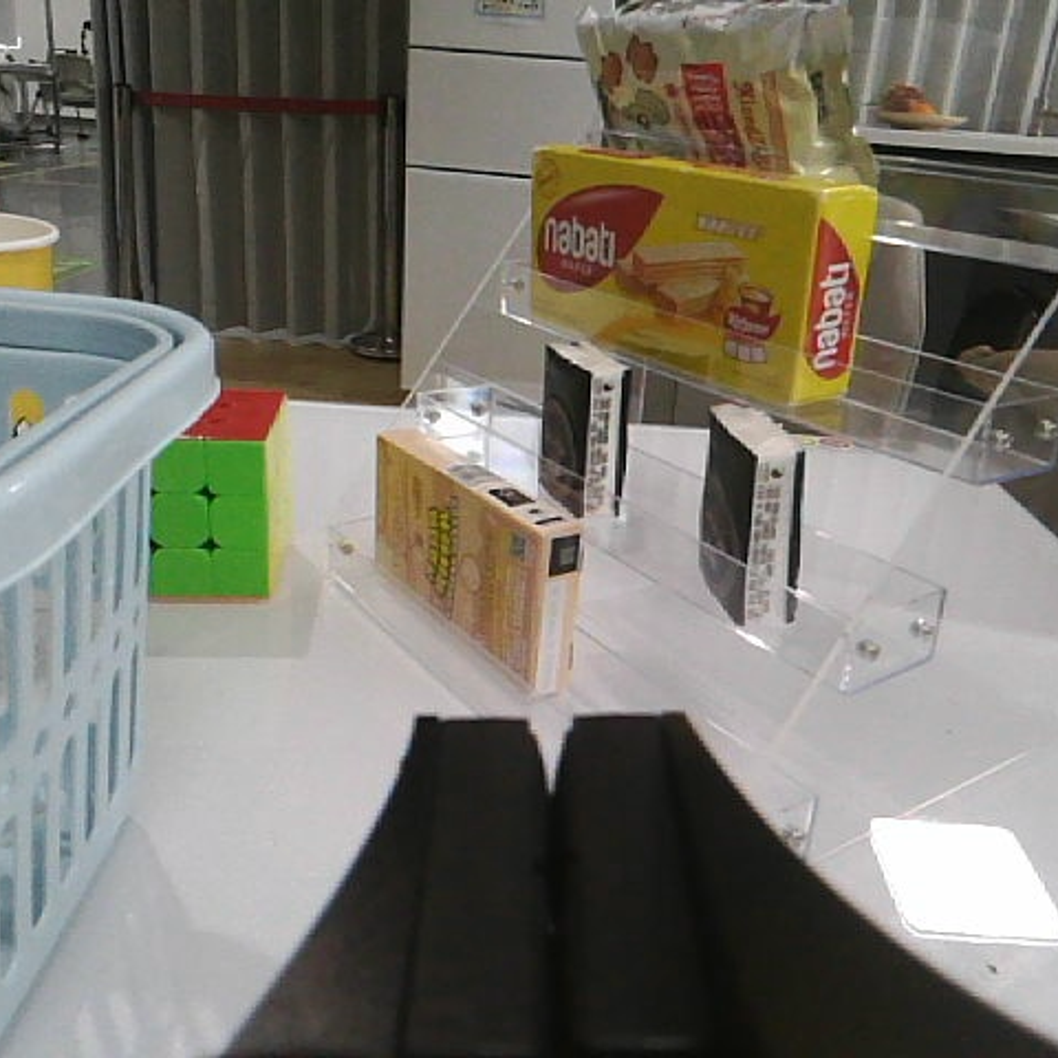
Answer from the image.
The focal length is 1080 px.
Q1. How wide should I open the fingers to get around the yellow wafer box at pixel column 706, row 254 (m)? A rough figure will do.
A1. 0.09

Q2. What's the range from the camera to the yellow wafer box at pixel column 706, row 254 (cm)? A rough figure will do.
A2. 49

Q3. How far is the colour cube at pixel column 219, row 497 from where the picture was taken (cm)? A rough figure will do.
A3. 55

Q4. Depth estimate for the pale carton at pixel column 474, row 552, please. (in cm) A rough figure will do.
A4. 52

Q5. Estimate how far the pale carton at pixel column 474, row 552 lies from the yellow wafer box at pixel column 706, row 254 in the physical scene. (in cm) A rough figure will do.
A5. 17

